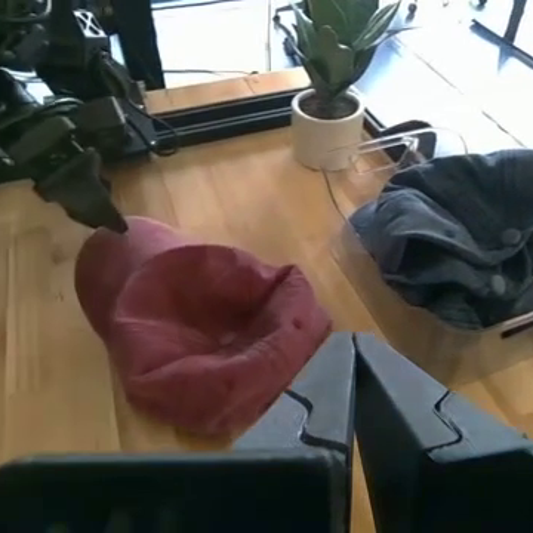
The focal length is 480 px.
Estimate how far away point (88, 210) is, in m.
0.428
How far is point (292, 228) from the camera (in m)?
0.580
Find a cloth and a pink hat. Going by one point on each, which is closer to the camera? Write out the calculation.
Cloth: at (456, 242), depth ~ 38.3 cm
Pink hat: at (209, 320), depth ~ 42.8 cm
Depths: 38.3 < 42.8
Closer: cloth
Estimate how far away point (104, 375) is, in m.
0.434
